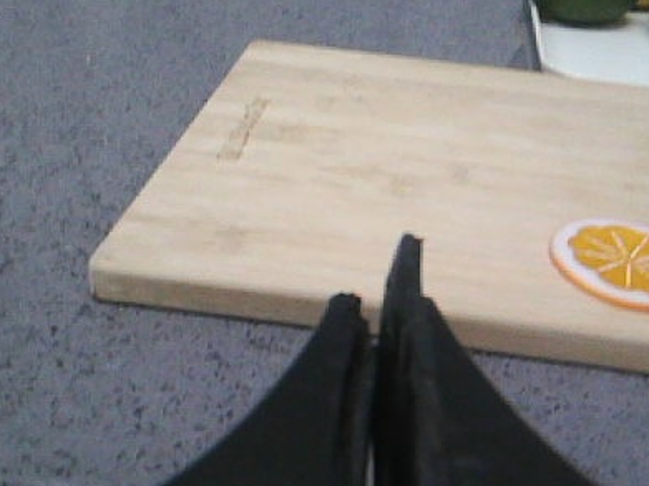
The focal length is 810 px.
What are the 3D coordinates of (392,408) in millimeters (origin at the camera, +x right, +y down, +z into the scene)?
(9, 21, 107)

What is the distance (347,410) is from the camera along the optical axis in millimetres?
93

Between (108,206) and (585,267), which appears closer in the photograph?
(585,267)

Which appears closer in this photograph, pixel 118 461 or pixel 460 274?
pixel 118 461

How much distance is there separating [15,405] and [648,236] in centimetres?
23.4

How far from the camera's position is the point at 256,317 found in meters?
0.294

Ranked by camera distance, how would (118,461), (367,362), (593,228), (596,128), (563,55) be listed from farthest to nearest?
(563,55) → (596,128) → (593,228) → (118,461) → (367,362)

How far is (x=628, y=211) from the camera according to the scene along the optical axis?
0.341m

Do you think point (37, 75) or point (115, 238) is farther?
point (37, 75)

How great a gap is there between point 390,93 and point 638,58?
219 mm

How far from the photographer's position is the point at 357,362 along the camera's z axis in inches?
4.25

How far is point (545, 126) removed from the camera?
40.7cm

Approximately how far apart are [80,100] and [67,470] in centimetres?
25.1

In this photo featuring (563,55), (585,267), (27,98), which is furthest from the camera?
(563,55)

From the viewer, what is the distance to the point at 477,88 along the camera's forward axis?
0.443m

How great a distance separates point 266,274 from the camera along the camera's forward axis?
0.960 feet

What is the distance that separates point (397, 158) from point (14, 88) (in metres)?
0.219

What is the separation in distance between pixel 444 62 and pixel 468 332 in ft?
0.778

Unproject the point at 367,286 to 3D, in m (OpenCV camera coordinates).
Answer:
(0.015, 0.015, 0.290)

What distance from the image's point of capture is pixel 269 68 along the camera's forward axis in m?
0.450

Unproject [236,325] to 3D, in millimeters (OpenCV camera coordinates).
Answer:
(-31, 29, 293)

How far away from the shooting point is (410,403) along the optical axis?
94 mm

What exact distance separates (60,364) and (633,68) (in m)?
0.411
